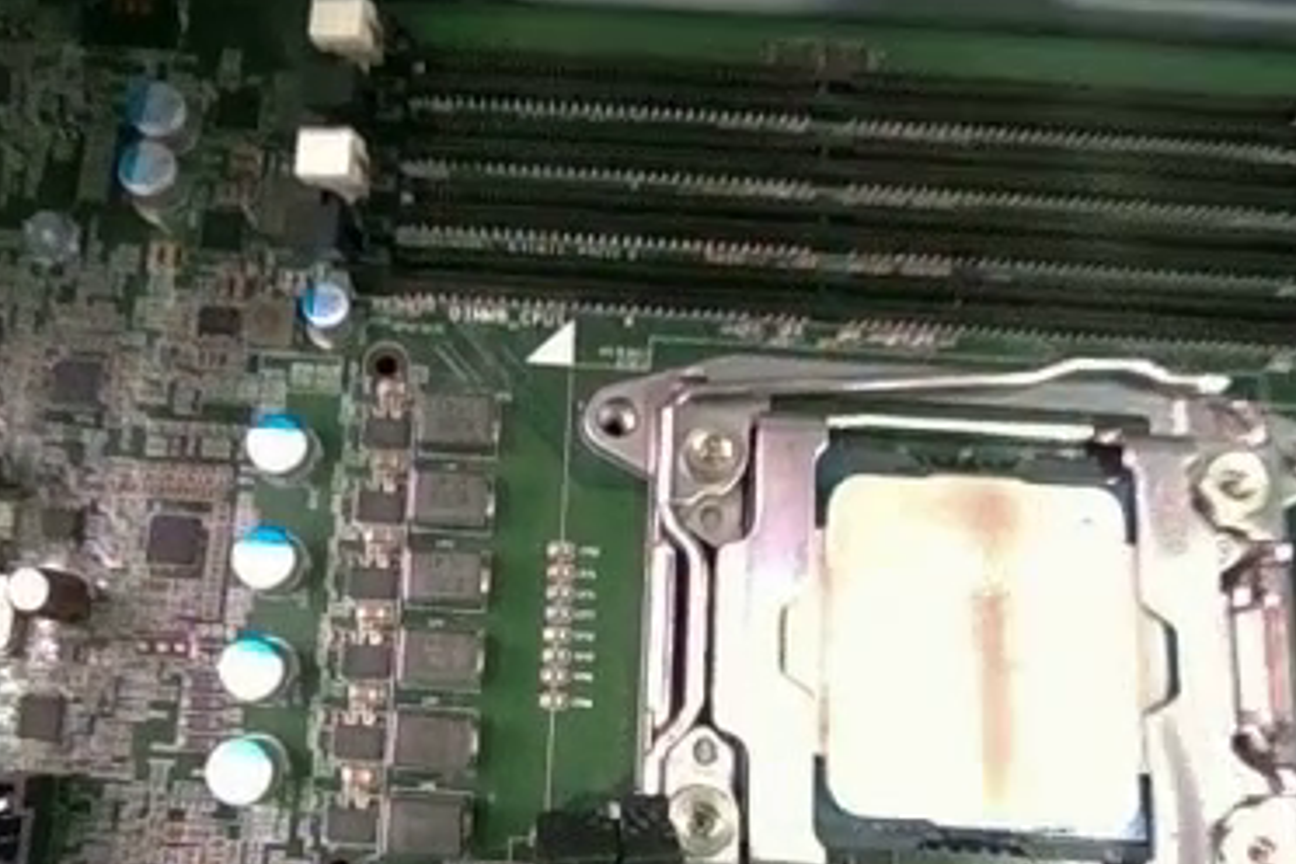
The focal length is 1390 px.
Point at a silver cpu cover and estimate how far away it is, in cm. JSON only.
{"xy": [973, 611], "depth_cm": 17.5}
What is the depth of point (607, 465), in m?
0.188
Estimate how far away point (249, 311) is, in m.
0.194
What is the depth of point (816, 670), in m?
0.175
